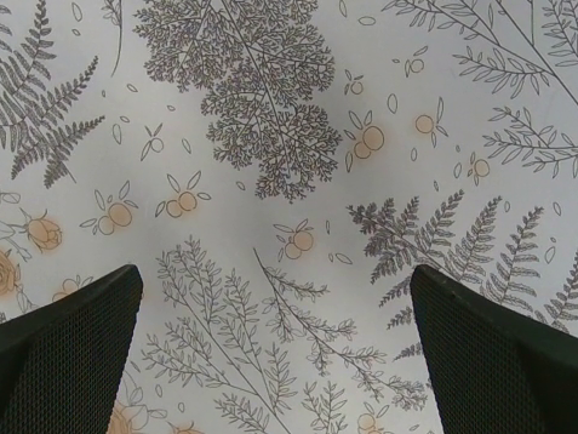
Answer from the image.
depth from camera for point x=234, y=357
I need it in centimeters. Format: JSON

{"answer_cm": 25}

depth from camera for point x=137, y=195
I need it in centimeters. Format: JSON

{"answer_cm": 24}

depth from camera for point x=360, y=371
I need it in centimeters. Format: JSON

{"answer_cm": 25}

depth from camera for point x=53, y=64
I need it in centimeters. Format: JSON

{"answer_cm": 23}

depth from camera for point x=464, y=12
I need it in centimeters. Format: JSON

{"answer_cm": 21}

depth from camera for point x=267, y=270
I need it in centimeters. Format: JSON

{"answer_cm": 24}

